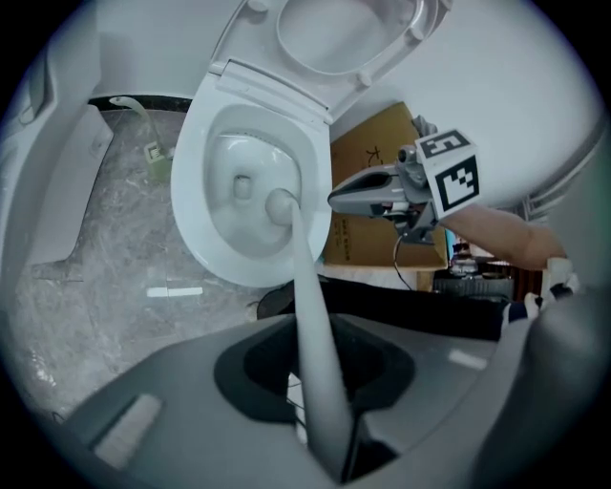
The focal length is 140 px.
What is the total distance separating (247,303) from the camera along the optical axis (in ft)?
1.995

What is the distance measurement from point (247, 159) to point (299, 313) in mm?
506

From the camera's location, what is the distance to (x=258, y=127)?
0.322m

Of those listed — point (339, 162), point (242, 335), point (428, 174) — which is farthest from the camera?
point (339, 162)

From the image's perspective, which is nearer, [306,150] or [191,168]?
[191,168]

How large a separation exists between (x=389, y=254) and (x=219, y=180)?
689mm

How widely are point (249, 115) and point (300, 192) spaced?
0.825ft

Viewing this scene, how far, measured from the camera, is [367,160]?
2.097 feet

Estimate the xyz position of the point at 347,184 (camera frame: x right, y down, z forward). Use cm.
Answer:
(5.9, -8.8, 20.1)

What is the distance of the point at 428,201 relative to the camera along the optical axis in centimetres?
12.3

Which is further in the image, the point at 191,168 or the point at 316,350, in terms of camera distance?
the point at 191,168

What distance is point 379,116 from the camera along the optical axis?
55.5 centimetres

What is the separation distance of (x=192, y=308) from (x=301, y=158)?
2.265 ft

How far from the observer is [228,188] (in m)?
0.429

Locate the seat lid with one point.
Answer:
(334, 38)

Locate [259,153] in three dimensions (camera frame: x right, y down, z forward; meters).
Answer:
(-0.163, -0.302, 0.418)

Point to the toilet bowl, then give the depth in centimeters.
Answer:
(191,191), 17.6 centimeters

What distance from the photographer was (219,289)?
540 mm

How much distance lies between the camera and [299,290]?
11.2 cm

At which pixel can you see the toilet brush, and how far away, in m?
[311,324], 0.088 m
